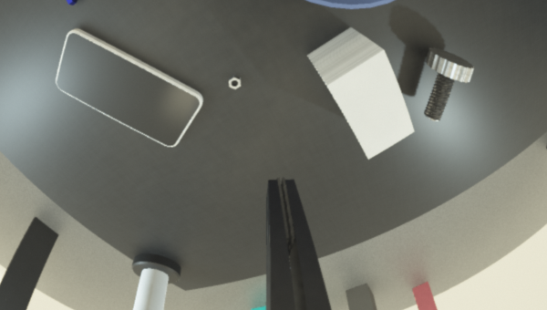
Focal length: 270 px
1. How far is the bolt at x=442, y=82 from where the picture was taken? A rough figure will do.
21 cm
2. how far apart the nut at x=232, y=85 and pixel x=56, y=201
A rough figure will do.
33 cm
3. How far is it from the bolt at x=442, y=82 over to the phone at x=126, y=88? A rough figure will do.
29 cm
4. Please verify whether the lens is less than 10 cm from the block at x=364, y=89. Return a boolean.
false
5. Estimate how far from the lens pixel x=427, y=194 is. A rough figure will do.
36 cm
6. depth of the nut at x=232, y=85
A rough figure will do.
22 cm
